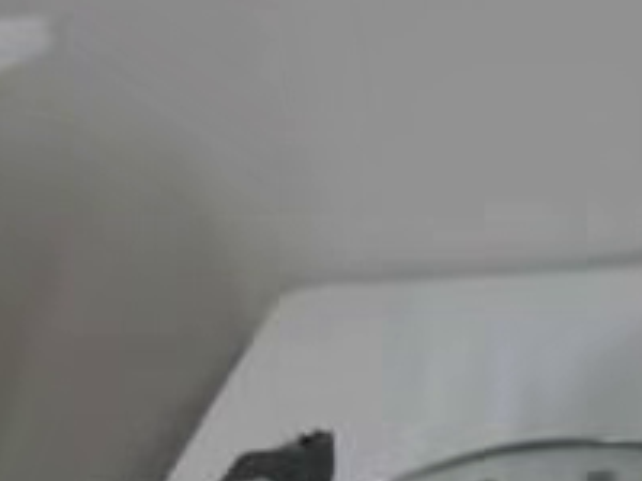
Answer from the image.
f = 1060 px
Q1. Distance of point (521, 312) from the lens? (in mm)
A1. approx. 647 mm

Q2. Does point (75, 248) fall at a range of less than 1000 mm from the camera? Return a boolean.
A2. true

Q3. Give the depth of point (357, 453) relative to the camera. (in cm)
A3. approx. 53 cm

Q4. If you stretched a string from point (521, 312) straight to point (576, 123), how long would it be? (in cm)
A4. approx. 13 cm

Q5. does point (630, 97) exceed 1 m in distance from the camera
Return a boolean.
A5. false

